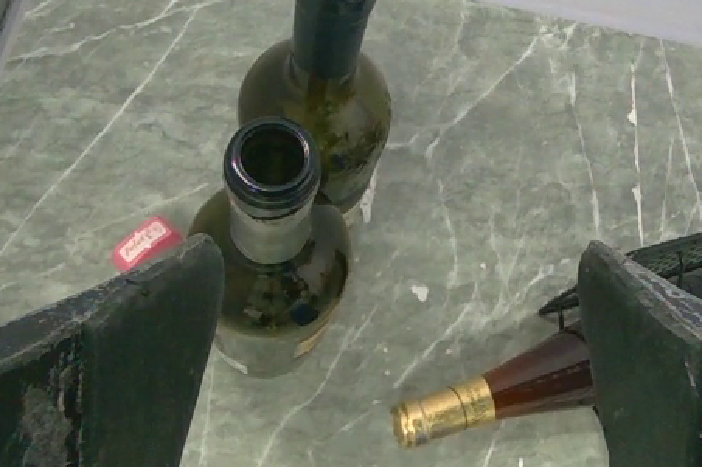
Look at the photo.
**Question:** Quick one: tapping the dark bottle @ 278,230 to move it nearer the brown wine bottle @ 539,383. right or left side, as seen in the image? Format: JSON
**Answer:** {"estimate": "left"}

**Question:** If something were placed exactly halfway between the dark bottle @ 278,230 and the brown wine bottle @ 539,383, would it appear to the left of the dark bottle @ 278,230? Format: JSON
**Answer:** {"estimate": "no"}

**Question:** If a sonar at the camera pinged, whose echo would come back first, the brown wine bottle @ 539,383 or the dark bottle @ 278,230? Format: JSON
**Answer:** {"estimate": "the dark bottle"}

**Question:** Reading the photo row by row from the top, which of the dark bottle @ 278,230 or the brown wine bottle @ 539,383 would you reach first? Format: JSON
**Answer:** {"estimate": "the dark bottle"}

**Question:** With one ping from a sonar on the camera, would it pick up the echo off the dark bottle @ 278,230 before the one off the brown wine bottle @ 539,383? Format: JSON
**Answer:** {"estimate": "yes"}

